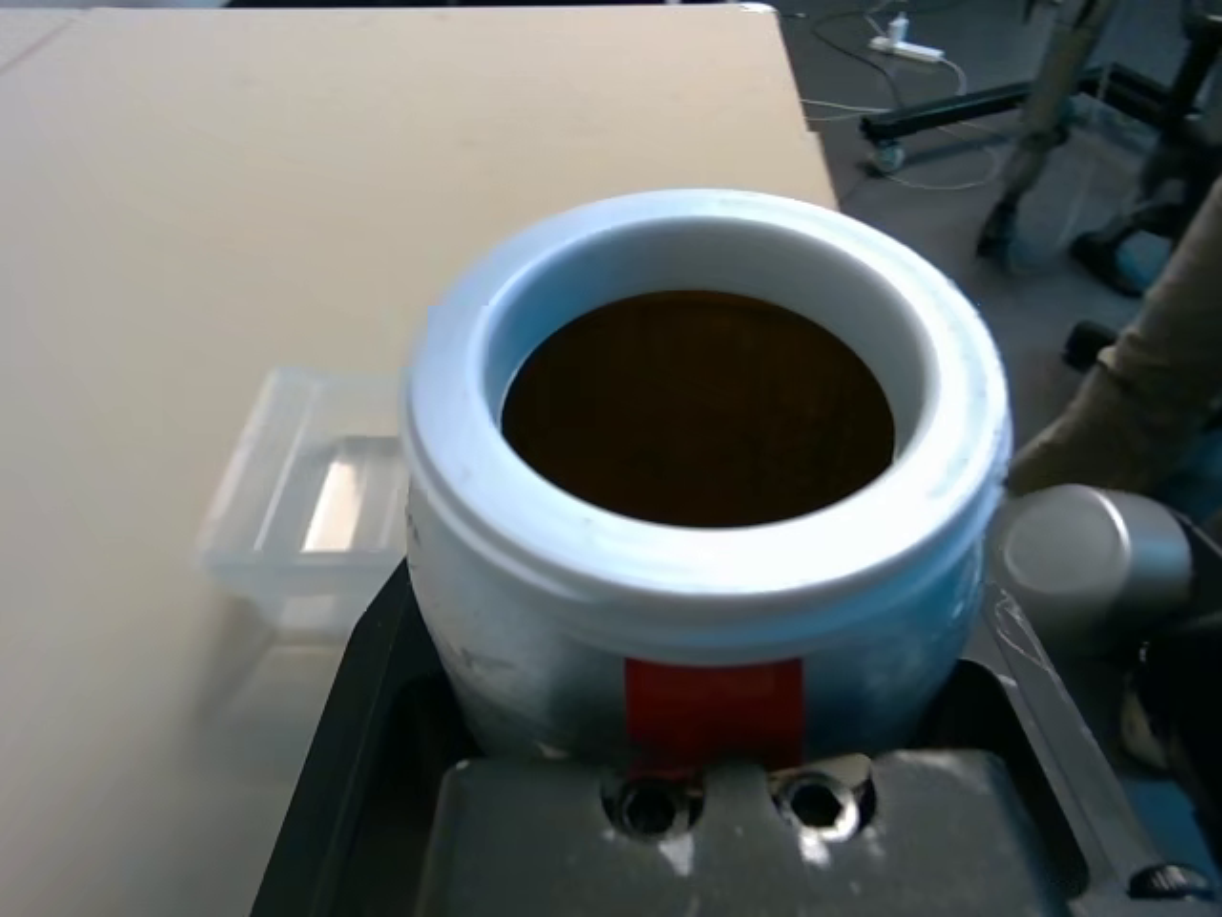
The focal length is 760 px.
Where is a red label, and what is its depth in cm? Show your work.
Location: (694, 717)
Opposite edges: (629, 713), (802, 713)
Span in pixels = 802 - 629 = 173 px
True span ~ 1.5 cm
Depth = focal length * true span / span in pixels = 760 * 1.5 / 173 = 6.6 cm
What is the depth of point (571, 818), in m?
0.061
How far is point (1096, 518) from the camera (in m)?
0.322
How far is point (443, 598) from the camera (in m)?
0.069
